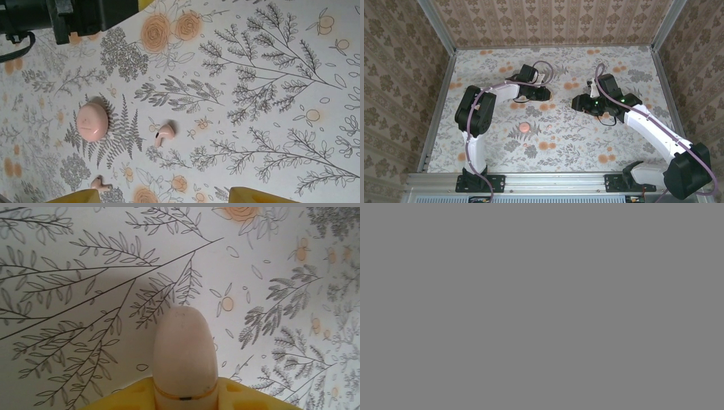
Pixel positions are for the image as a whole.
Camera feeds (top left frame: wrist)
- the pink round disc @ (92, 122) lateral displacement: left by 0.085 meters
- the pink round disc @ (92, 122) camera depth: 0.334 meters
